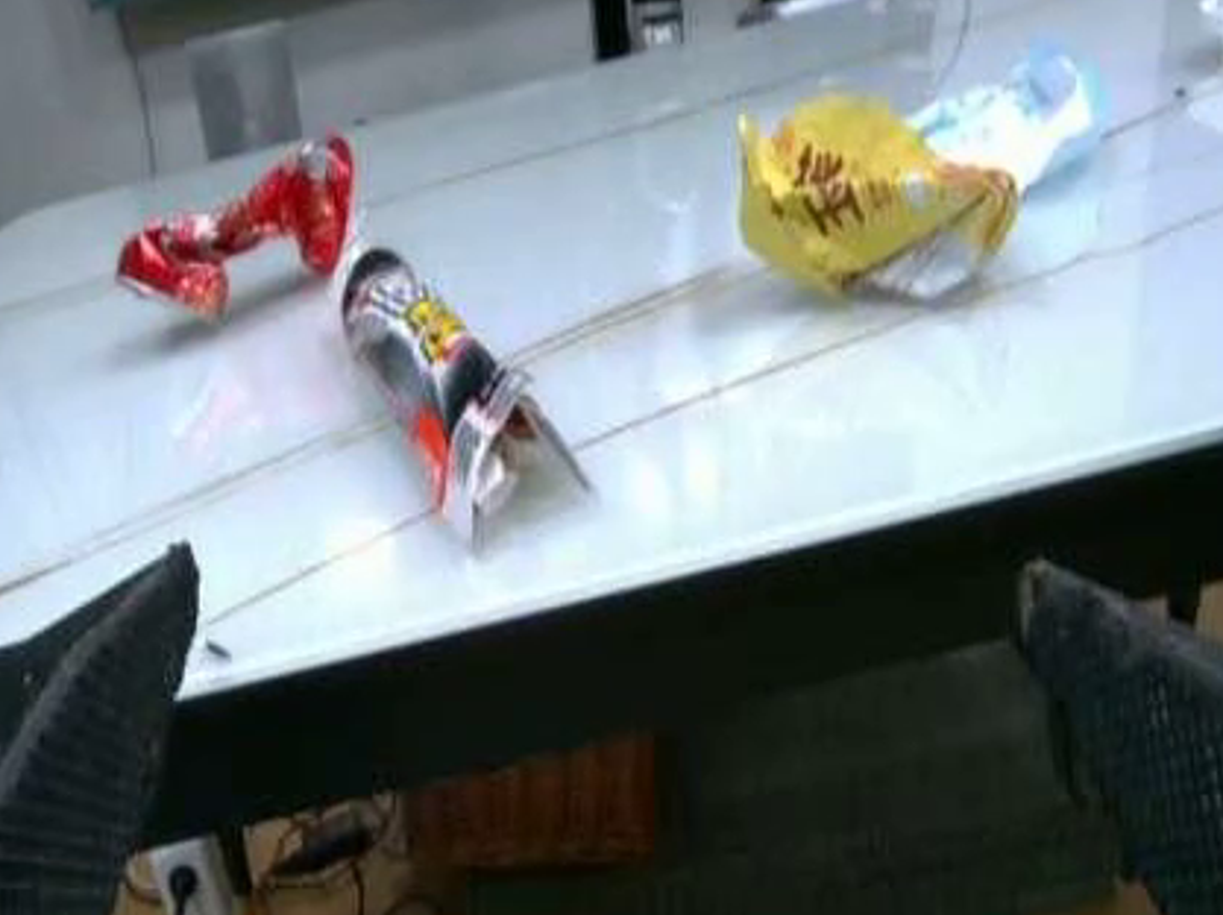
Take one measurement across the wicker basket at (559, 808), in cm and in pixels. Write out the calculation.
True size: about 28.8 cm
Edges: (407, 830), (654, 795)
Apparent size = sqrt((654 - 407)^2 + (830 - 795)^2) = 249 px
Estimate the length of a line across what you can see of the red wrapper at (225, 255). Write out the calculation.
True size: about 10.9 cm
Edges: (149, 295), (350, 191)
Apparent size = sqrt((350 - 149)^2 + (295 - 191)^2) = 226 px
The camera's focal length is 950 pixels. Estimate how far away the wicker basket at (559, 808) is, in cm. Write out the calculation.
Depth = focal length * true size / apparent size = 950 * 28.8 / 249 = 109.9 cm
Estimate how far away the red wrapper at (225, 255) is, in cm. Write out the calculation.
Depth = focal length * true size / apparent size = 950 * 10.9 / 226 = 45.8 cm
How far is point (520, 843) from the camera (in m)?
1.110
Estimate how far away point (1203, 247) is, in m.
0.322
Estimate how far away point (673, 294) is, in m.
0.388
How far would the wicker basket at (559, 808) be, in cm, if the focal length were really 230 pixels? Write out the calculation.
Depth = focal length * true size / apparent size = 230 * 28.8 / 249 = 26.6 cm
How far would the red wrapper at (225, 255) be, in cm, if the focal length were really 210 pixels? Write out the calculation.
Depth = focal length * true size / apparent size = 210 * 10.9 / 226 = 10.1 cm
